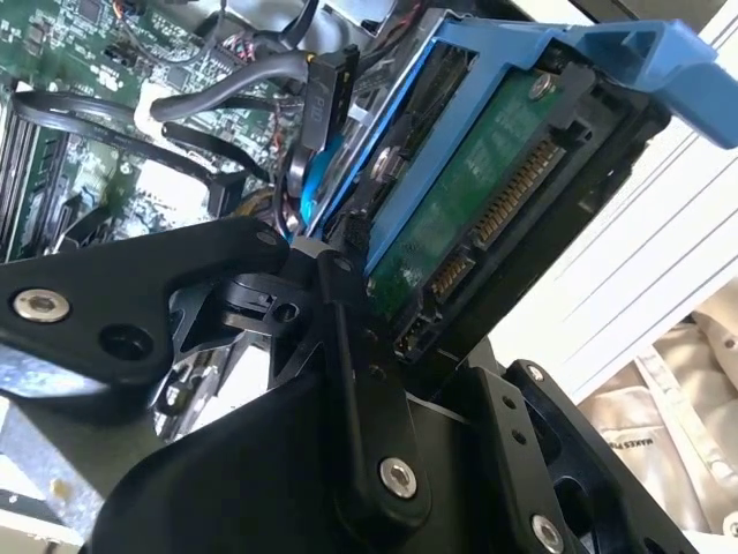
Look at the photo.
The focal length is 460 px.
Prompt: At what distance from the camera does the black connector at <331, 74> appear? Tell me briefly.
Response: From the viewpoint of this photo, the black connector at <331, 74> is 10.8 centimeters away.

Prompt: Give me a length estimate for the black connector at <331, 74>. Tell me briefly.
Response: The estimated length of the black connector at <331, 74> is 2.3 centimeters.

